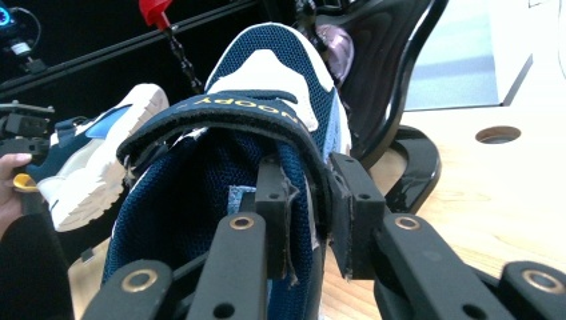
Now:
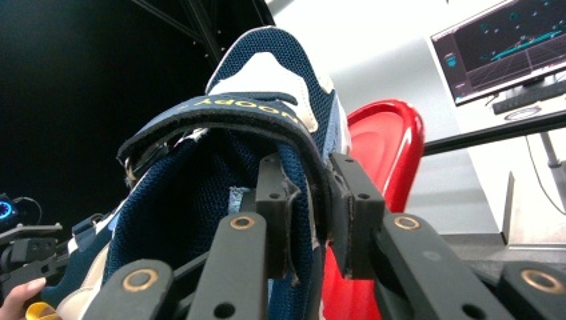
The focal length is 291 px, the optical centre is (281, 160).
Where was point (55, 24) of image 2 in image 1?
out of view
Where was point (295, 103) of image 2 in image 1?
moved
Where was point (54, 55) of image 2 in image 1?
out of view
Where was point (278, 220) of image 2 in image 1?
on the gripper
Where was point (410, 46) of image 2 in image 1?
out of view
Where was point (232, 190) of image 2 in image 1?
moved
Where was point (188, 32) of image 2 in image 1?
out of view
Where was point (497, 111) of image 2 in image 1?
out of view
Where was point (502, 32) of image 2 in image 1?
out of view
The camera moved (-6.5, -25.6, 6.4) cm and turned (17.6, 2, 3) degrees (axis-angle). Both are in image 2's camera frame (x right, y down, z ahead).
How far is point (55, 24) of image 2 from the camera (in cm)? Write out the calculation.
Match in image 1: out of view, so can't triangulate
Estimated depth: about 100.3 cm
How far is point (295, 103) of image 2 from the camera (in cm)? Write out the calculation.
Match in image 1: it moved, so can't triangulate
Estimated depth: about 12.9 cm
